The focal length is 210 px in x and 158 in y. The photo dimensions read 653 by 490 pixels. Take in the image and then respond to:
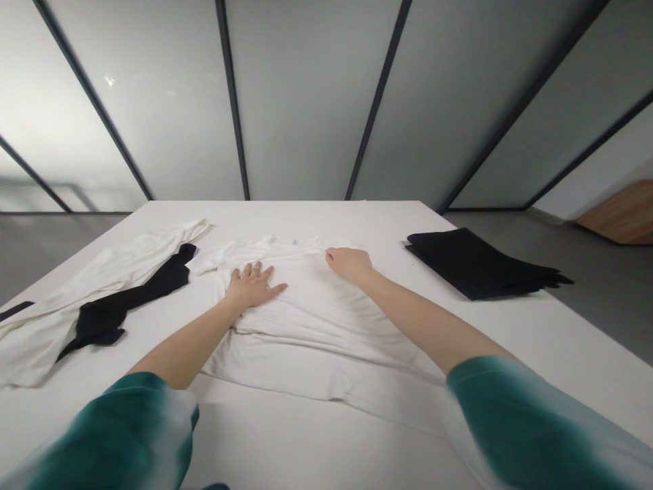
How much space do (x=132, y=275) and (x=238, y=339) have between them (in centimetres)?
33.5

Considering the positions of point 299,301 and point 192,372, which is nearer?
point 192,372

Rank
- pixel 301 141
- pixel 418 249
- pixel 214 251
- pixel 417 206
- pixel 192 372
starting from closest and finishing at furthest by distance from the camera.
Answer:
1. pixel 192 372
2. pixel 214 251
3. pixel 418 249
4. pixel 417 206
5. pixel 301 141

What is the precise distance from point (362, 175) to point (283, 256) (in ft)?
5.95

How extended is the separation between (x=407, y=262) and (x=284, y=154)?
1.68 metres

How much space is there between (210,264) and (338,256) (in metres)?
0.33

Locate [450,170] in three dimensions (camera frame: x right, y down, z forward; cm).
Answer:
(105.8, -88.1, 223.4)

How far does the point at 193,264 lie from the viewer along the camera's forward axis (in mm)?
497

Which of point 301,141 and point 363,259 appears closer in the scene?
point 363,259

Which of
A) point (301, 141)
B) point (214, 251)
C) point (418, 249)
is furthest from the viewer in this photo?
point (301, 141)

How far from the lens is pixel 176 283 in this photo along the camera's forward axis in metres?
0.44

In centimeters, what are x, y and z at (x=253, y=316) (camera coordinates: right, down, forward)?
(-14.4, 18.8, 39.6)

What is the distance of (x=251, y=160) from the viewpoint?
70.09 inches

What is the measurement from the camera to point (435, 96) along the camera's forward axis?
1.70 meters

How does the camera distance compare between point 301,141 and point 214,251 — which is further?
point 301,141

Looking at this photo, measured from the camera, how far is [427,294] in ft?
1.82

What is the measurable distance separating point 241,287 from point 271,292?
6.9cm

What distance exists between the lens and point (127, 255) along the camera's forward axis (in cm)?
46.1

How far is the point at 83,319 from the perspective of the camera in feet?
0.99

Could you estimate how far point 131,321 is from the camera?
347 mm

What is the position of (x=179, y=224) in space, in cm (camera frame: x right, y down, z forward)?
(-49.8, -9.2, 62.8)

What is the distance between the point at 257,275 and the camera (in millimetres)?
484

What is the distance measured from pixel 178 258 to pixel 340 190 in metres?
1.93
